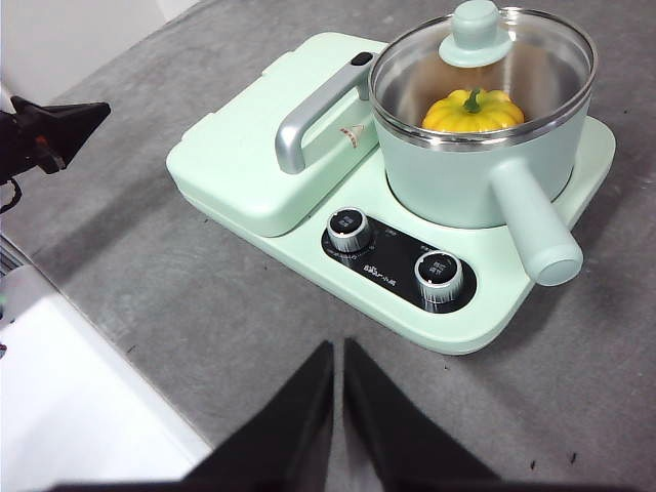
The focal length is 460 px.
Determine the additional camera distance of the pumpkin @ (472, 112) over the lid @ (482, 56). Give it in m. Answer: 0.06
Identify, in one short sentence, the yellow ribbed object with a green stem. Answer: It is a small yellow pumpkin, possibly a toy.
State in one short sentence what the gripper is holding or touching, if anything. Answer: The gripper isn't holding or touching anything.
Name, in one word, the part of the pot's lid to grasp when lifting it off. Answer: Knob
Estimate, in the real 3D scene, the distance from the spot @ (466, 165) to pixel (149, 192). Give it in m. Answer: 0.42
